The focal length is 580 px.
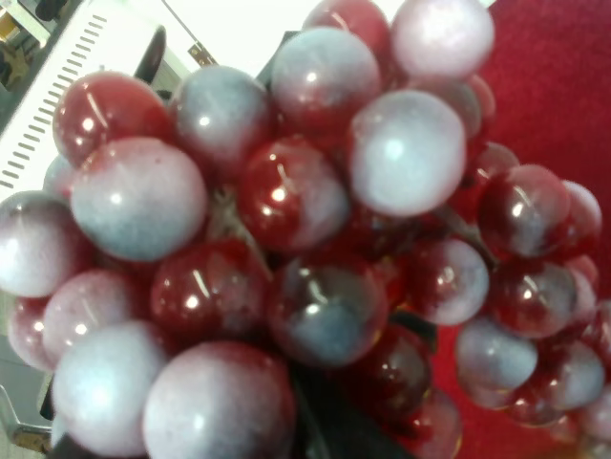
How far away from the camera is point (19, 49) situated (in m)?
0.417

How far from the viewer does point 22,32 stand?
41.5 centimetres

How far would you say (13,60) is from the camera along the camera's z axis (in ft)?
1.351
